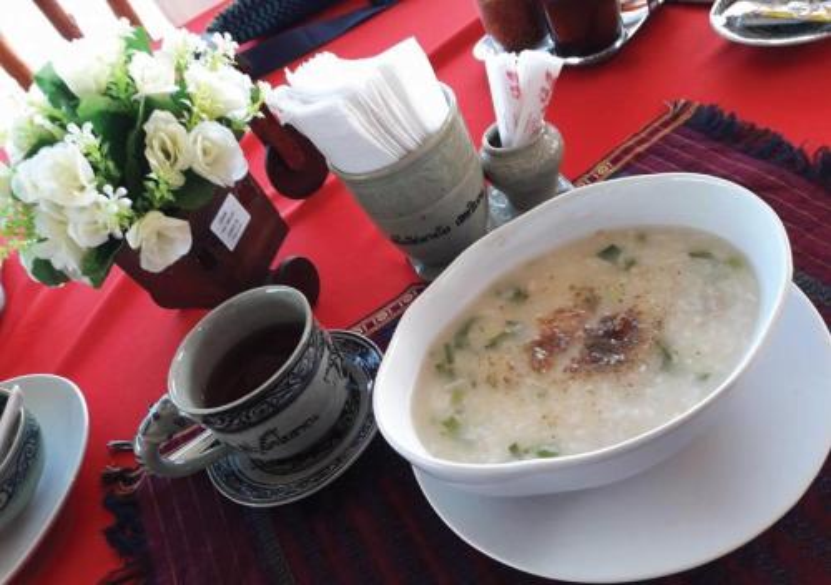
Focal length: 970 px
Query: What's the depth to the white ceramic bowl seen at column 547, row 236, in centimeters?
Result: 45.2 centimeters
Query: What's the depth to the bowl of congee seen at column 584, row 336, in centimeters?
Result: 42.1 centimeters
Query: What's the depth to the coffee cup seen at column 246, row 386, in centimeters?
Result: 45.0 centimeters
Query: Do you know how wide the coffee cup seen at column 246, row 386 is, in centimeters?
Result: 7.5 centimeters
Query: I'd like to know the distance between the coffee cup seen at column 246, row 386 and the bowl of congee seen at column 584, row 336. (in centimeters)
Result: 15.7 centimeters
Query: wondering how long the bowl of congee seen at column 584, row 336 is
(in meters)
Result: 0.191 meters
